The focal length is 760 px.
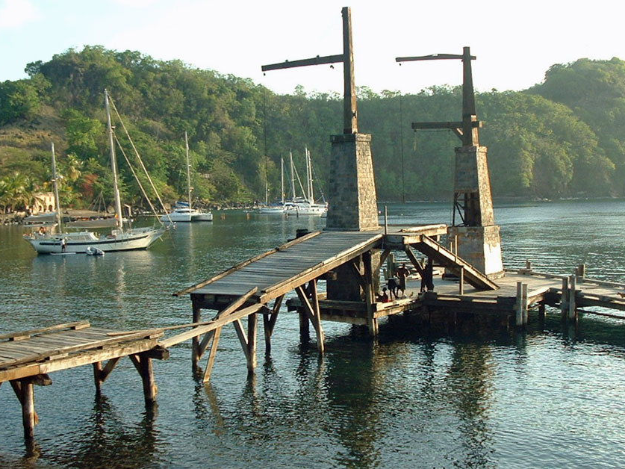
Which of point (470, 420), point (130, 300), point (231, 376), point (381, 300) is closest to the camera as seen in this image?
point (470, 420)

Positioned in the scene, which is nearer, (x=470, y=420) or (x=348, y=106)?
(x=470, y=420)

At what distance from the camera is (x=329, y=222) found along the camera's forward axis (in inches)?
1513

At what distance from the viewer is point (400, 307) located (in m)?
36.4

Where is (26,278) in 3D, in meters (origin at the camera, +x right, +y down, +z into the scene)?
(-24.13, 3.75, 64.12)

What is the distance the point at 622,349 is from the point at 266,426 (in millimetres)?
17723

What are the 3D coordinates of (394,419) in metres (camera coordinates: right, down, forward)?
(2.73, 6.15, 25.20)

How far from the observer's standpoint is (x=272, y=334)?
3723 cm

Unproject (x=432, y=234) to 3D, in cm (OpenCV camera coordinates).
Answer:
(610, -2, 3842)

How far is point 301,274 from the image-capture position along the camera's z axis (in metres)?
30.8

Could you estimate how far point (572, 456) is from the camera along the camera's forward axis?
2204 centimetres

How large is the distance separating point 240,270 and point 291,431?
33.7ft

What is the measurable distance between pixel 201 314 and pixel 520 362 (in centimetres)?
2127

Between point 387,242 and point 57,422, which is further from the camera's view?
point 387,242

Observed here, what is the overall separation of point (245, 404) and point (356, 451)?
5.61 m

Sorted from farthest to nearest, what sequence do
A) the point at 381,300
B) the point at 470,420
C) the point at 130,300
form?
the point at 130,300
the point at 381,300
the point at 470,420

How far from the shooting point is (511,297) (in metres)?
36.4

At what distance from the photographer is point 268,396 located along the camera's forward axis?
2773cm

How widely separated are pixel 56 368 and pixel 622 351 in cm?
2390

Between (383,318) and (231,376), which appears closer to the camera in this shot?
(231,376)

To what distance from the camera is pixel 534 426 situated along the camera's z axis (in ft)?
80.2

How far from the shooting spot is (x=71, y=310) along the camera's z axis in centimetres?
4830

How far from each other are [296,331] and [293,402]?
39.8 ft
